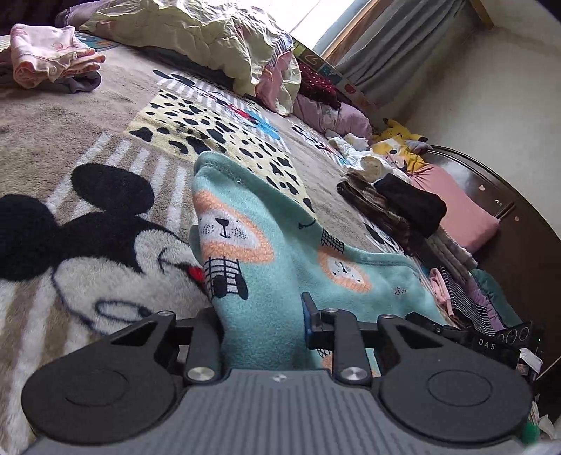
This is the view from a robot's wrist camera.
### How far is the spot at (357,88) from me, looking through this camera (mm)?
~1534 mm

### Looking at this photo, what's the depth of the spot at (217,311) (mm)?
~93 mm

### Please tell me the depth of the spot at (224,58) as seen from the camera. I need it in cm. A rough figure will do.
~72 cm

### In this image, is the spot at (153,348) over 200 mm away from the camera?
no

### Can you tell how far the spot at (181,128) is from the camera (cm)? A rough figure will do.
~32 cm

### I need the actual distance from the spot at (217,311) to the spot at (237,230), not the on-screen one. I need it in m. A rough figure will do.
~0.04 m

